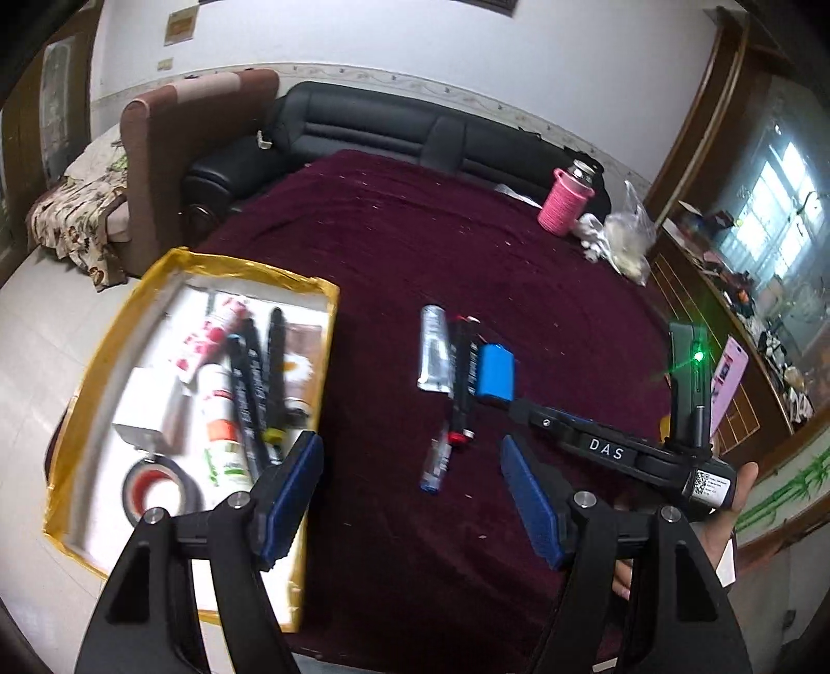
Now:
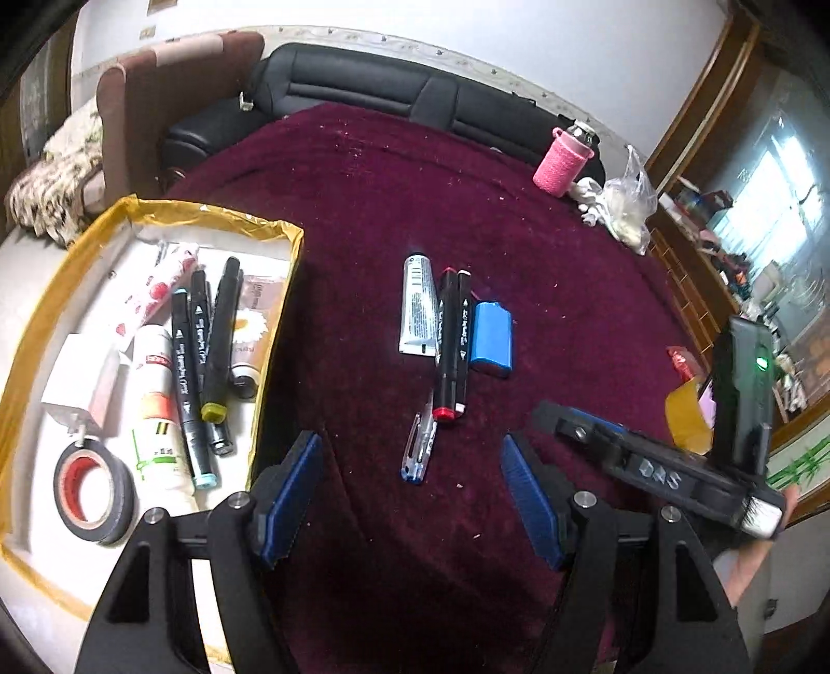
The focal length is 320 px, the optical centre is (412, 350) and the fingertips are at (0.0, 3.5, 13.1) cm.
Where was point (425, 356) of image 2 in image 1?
[440, 392]
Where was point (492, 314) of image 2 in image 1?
[497, 355]
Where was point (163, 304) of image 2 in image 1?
[220, 346]
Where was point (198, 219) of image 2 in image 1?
[244, 273]
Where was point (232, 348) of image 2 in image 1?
[284, 385]
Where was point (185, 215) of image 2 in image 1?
[232, 269]
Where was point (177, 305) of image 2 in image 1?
[235, 348]
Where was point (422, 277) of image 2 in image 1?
[437, 325]
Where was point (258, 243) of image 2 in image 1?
[297, 296]
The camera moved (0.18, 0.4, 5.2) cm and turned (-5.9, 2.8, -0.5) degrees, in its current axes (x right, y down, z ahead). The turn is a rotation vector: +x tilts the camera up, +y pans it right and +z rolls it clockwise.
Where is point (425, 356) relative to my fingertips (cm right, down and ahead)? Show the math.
In image 1: (440, 392)
Lens distortion: small
Without the rotation = (440, 392) rotated by (5.9, -2.8, 0.5) degrees = (424, 359)
Shift in y = 359 - 356 = 3 px, too small to triangulate
Depth ~ 24.4 cm
Right of the camera = (x - centre x) * depth / focal length = (425 - 412) * 24.4 / 320 = 1.0 cm
Down from the camera = (y - centre y) * depth / focal length = (356 - 350) * 24.4 / 320 = 0.5 cm
Offset = (right, down, depth) - fingertips = (1.0, 0.5, 24.4) - (0.0, 3.5, 13.1) = (1.0, -3.0, 11.3) cm
Between the fingers? no
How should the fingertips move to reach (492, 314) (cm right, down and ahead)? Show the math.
In image 1: (497, 355)
Lens distortion: small
Without the rotation = (497, 355) rotated by (5.9, -2.8, 0.5) degrees = (481, 323)
Shift in x = 481 - 492 = -11 px
Pixels from centre = 481 - 412 = 69 px
Depth = (focal length * move right - pixels from centre * move ahead) / shift = (320 * 0.18 - 69 * 5.2) / (-11) = (57.6 - 358.8) / (-11) = -301.2 / (-11) = 27.4 cm
Right of the camera ~ 7.0 cm
Down from the camera ~ -3.1 cm
Offset = (right, down, depth) - fingertips = (7.0, -3.1, 27.4) - (0.0, 3.5, 13.1) = (7.0, -6.6, 14.3) cm
Between the fingers? no
